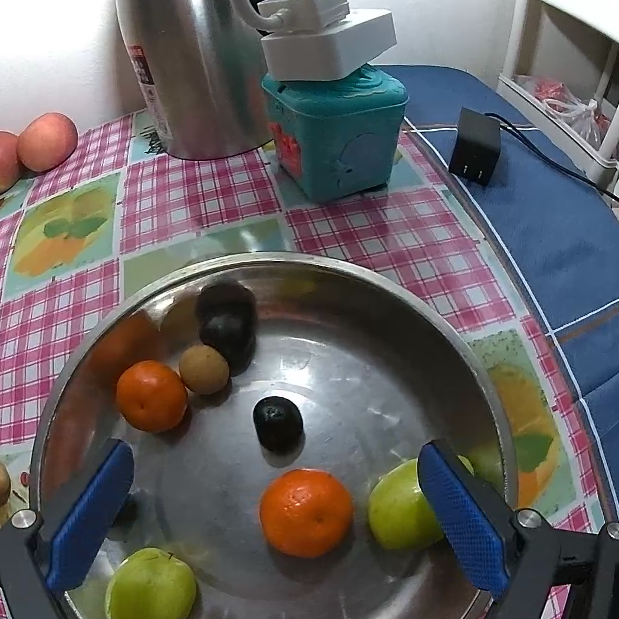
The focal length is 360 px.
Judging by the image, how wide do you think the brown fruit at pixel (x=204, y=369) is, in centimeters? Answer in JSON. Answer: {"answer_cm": 2.4}
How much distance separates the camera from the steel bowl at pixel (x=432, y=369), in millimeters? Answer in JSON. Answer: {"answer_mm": 166}
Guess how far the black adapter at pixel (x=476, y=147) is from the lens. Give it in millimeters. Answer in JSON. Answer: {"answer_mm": 218}
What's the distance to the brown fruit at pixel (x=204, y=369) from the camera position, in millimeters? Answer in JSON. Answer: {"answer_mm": 177}
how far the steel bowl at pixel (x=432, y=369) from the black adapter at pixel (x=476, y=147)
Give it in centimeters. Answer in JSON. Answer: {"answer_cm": 19.0}
